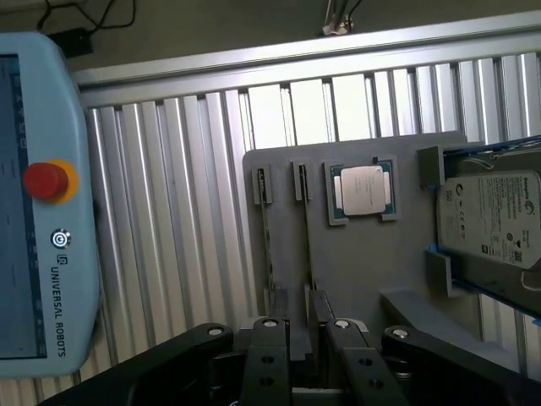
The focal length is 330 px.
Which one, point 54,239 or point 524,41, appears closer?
point 54,239

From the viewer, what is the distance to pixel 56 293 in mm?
284

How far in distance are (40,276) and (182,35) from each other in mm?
1065

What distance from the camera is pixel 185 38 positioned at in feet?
3.696

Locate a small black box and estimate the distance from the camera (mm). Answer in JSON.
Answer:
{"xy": [73, 38], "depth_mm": 1136}

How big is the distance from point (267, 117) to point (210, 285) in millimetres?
170

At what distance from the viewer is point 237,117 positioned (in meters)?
0.314

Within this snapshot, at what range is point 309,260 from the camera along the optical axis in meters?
0.308

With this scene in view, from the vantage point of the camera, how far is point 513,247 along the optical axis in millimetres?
209

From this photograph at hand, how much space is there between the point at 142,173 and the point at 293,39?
0.976m

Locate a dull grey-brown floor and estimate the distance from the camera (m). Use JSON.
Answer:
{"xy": [212, 26], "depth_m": 1.121}

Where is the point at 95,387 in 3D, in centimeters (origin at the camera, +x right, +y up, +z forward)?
(-4.0, -4.1, 7.4)

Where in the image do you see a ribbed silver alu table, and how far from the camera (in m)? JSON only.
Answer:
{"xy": [169, 212], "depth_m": 0.319}

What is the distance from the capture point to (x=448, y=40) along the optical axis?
1.020ft

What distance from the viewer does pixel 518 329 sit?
319 mm

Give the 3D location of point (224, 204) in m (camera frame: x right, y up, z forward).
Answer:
(-0.043, 0.003, 0.317)

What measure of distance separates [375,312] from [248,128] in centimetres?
21.1

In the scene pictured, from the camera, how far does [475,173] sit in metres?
0.239

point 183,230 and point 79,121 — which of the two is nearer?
point 79,121
